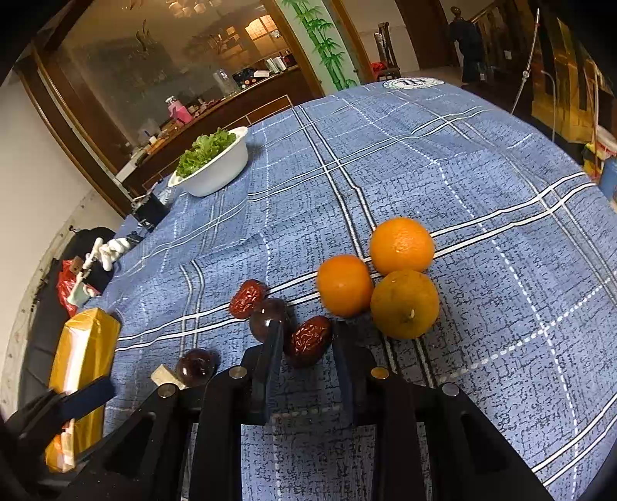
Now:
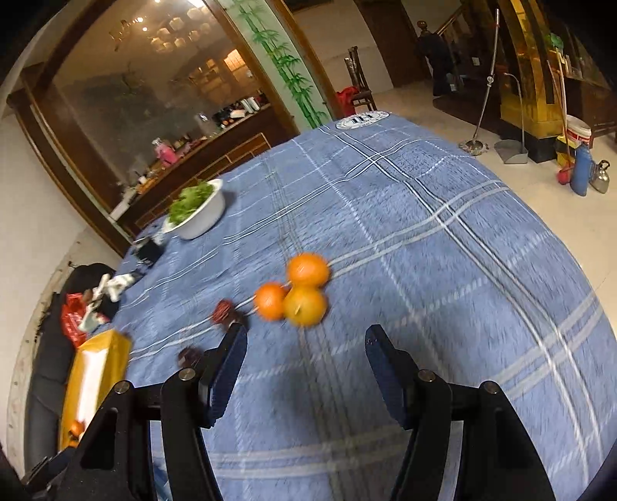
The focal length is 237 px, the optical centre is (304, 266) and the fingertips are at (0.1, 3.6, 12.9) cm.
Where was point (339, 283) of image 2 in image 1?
[442, 270]
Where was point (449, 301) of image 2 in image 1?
[576, 313]
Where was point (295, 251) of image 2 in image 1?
[363, 215]
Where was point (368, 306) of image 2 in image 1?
[487, 309]
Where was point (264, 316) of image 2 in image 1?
[331, 307]
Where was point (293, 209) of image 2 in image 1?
[346, 163]
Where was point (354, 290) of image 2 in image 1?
[464, 283]
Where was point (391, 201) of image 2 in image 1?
[487, 170]
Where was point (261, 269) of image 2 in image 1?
[307, 238]
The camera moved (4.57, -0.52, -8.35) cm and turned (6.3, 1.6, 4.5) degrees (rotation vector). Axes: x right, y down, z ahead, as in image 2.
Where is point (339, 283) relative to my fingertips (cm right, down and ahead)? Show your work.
In image 1: (442, 270)
Lens distortion: too large to triangulate
Depth ≈ 20.6 cm
Right of the camera = (x - centre x) × depth / focal length = (339 - 304) × 20.6 / 237 = 3.0 cm
Down from the camera = (y - centre y) × depth / focal length = (283 - 266) × 20.6 / 237 = 1.5 cm
From the fingertips = (right, down, depth) - fingertips = (3.0, 1.5, 20.6) - (0.1, 3.6, 12.9) = (2.9, -2.1, 7.7) cm
Between the fingers? no
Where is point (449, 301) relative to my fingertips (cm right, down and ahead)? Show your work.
In image 1: (576, 313)
Lens distortion: too large to triangulate
Depth ≈ 14.6 cm
Right of the camera ≈ 10.4 cm
Down from the camera ≈ 2.5 cm
From the fingertips = (right, down, depth) - fingertips = (10.4, 2.5, 14.6) - (0.1, 3.6, 12.9) = (10.3, -1.1, 1.7) cm
Between the fingers? no
